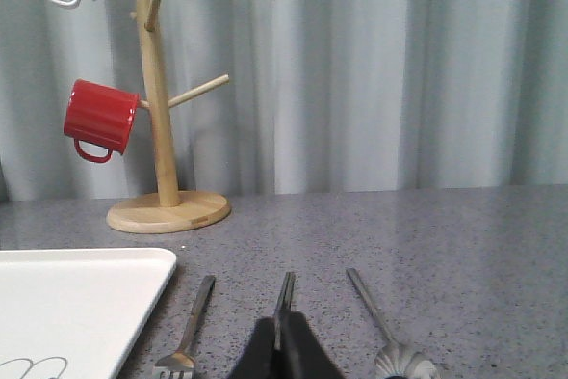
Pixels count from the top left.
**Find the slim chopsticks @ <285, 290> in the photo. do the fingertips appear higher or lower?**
The fingertips are lower in the photo.

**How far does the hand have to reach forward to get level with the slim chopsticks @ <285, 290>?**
About 244 mm along the axis.

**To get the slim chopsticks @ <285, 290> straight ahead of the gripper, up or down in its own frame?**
Move the gripper down.

